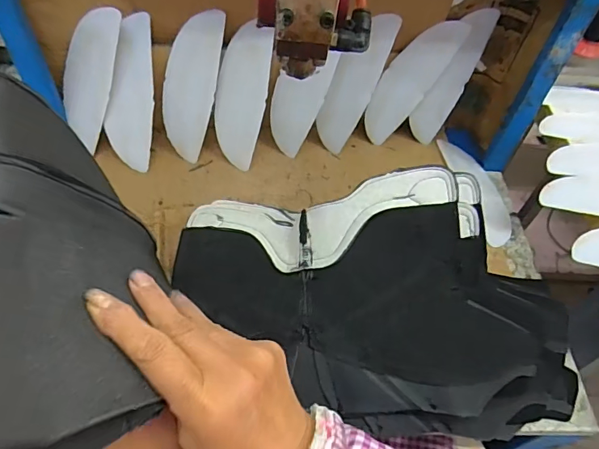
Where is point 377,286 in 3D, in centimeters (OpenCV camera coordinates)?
(7.0, 5.5, 40.9)

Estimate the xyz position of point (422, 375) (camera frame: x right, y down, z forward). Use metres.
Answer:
(0.110, 0.135, 0.406)

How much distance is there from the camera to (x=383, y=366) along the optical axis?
15.66 inches

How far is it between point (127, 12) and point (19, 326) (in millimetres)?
490

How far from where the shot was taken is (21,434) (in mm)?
162

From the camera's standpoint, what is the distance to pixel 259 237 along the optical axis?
46.7cm

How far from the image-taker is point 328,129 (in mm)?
655

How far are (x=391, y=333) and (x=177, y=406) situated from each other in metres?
0.227

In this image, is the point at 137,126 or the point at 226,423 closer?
the point at 226,423

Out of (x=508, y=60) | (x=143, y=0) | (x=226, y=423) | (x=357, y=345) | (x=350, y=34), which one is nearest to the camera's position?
(x=226, y=423)

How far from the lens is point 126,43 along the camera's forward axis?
0.565 m

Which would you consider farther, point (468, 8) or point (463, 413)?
point (468, 8)

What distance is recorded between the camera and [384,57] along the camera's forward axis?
592 mm

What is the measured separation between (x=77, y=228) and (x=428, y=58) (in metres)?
0.522

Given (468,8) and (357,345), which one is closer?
(357,345)

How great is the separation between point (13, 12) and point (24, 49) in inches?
1.67

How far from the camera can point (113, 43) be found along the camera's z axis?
0.554m

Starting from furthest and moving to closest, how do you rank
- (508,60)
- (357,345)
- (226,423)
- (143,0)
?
(508,60)
(143,0)
(357,345)
(226,423)

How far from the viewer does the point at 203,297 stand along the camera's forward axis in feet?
1.413

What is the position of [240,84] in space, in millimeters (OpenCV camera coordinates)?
(-78, -186, 603)

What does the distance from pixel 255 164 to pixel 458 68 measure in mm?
313

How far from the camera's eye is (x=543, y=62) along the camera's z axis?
553 mm

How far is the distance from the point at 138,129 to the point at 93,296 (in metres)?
0.409
